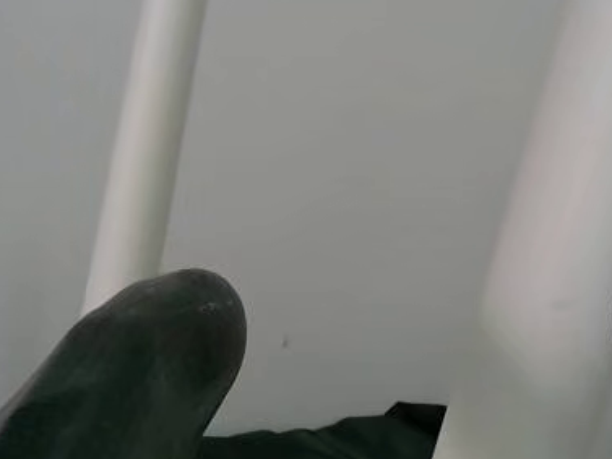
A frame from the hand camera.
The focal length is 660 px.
Q: i need the depth for the spot at (375, 407)
(a) 0.47 m (b) 0.72 m (c) 1.68 m (d) 1.10 m
A: b
Q: Between the spot at (73, 344) and the spot at (375, 407), what's the distance?
(a) 0.36 m (b) 1.30 m (c) 0.68 m
A: c
Q: How far does the spot at (206, 317) lie from the point of view of this shot?
(a) 0.51 m (b) 0.16 m (c) 0.09 m (d) 0.29 m
A: c
